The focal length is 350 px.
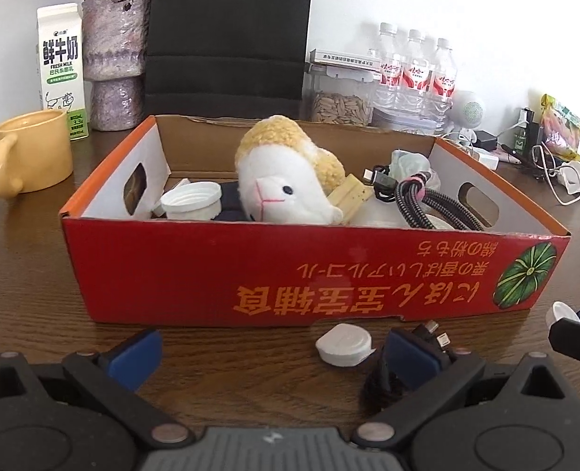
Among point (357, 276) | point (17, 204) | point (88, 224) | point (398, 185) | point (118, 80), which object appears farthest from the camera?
point (118, 80)

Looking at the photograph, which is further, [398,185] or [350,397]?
[398,185]

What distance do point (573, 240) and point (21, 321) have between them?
0.601 metres

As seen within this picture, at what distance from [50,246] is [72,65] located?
35.9 cm

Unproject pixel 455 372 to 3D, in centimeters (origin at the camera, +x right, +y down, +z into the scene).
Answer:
(4.3, 3.5, 8.0)

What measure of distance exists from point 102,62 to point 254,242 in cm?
49.6

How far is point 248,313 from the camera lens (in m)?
0.186

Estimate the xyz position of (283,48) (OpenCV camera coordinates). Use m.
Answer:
(-0.007, -0.292, 0.492)

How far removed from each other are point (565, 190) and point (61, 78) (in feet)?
3.210

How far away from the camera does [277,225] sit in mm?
157

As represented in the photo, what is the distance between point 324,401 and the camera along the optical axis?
0.159 meters

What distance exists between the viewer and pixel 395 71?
59.0cm

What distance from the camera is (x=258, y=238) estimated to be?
159 millimetres

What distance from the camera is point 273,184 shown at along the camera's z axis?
0.201m

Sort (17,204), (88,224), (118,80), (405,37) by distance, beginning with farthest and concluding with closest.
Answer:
(405,37) > (118,80) > (17,204) > (88,224)

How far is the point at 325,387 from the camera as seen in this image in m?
0.166

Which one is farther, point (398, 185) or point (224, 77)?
point (224, 77)

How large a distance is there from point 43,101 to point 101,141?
0.124 metres

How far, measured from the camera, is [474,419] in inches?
2.25

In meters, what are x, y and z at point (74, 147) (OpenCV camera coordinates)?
(-0.329, -0.137, 0.454)

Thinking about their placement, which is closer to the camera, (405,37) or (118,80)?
(118,80)

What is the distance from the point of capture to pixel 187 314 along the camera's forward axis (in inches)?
7.15

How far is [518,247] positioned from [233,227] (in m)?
0.175
